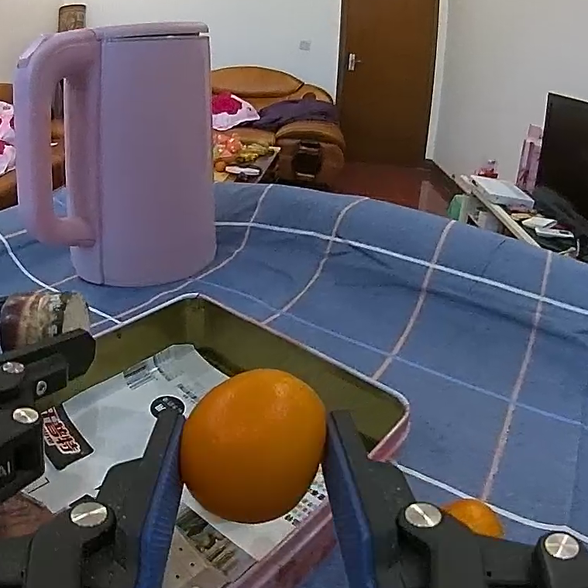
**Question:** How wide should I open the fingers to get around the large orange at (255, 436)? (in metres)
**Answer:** 0.032 m

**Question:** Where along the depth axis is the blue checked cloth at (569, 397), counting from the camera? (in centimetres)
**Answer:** 25.9 cm

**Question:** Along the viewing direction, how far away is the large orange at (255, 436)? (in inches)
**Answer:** 4.0 in

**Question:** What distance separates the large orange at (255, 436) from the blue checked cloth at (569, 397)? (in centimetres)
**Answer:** 26.5 cm

